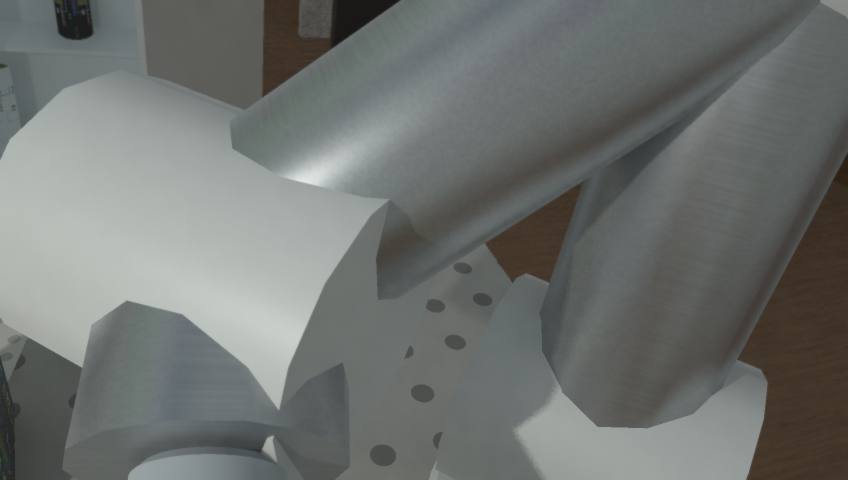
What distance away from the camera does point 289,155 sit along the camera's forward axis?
202mm

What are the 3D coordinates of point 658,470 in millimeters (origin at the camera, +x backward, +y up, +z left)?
(-273, -89, -91)

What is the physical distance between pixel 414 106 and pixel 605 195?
0.307 feet

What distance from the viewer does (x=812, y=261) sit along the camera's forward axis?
90.06 inches

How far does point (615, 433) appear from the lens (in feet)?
0.915

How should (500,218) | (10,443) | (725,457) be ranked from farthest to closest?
1. (10,443)
2. (725,457)
3. (500,218)

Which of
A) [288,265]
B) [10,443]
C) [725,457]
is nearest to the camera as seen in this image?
[288,265]

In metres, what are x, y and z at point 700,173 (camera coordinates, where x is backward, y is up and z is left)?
(-0.226, 0.021, -0.089)

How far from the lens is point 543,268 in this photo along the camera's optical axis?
79.97 inches

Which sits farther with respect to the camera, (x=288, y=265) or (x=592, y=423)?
(x=592, y=423)

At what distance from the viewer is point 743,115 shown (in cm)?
21.5

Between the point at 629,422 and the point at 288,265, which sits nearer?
the point at 288,265

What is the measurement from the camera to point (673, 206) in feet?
0.771

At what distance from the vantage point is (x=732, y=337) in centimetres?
25.9

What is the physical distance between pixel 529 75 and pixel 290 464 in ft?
0.429

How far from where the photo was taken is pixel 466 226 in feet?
0.696

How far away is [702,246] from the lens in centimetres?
23.7

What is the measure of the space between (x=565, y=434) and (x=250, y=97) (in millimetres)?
1470

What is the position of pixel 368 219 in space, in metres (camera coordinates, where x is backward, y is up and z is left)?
(-0.191, 0.006, 0.015)

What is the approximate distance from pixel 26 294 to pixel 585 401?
0.203 meters

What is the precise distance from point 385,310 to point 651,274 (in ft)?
0.309

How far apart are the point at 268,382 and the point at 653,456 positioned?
0.542 ft

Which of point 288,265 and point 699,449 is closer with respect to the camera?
point 288,265
